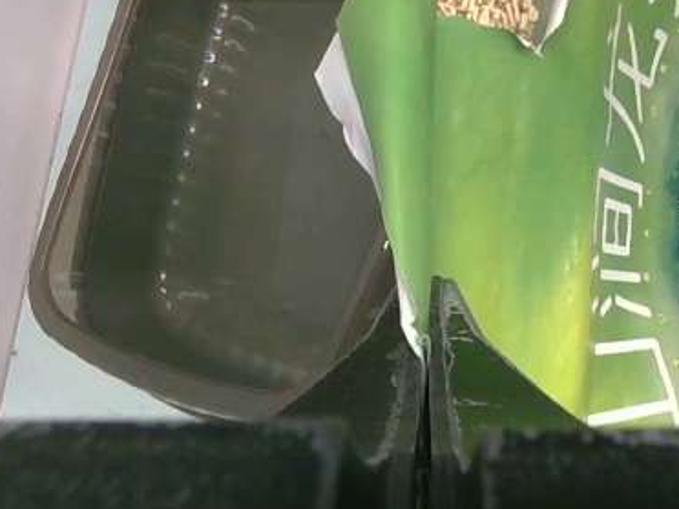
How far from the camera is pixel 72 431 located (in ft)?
0.124

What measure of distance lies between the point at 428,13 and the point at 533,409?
8.9 cm

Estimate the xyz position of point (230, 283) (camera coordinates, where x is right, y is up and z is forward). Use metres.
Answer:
(-0.072, -0.019, 0.501)

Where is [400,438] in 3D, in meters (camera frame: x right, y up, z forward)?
(0.006, -0.018, 0.071)

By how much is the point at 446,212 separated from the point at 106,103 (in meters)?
0.357

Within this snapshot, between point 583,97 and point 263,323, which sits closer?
point 583,97

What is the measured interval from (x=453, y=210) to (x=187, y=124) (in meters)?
0.400

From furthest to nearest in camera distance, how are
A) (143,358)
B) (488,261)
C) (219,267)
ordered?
(219,267) > (143,358) > (488,261)

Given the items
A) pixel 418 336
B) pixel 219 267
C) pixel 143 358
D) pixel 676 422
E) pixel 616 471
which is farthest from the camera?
pixel 219 267

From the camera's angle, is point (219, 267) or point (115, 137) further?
point (219, 267)

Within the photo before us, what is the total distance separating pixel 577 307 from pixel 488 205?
0.038 meters

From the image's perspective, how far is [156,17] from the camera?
466mm

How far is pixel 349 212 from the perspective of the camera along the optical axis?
45.8 centimetres

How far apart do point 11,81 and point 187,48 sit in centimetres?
16.6

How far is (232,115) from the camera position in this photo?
51.0 centimetres

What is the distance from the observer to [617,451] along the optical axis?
0.109ft

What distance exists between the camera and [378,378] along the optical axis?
0.304ft

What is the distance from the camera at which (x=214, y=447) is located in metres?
0.036

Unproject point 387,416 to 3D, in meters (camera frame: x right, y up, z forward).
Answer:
(0.005, -0.018, 0.080)

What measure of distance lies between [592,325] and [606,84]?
6.6 cm

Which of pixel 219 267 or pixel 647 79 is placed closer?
pixel 647 79

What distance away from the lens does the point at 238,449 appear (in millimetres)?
36

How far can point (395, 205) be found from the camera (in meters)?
0.122
